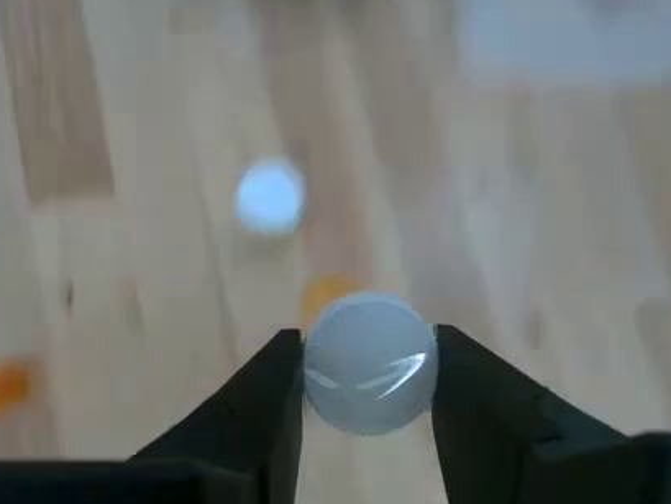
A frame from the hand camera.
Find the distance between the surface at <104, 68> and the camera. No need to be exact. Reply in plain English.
0.28 meters from the camera.
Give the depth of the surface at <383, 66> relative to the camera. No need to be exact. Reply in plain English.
Close to 0.28 meters.
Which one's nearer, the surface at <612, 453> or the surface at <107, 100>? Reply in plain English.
The nearer one is the surface at <612, 453>.
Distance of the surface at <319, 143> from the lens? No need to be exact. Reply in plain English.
Approximately 0.28 meters.
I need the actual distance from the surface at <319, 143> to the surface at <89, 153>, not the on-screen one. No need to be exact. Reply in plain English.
My estimate is 0.12 meters.
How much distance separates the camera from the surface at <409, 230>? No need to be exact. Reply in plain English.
Roughly 0.27 meters.
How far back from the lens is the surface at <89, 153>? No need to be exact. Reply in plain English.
Close to 0.27 meters.
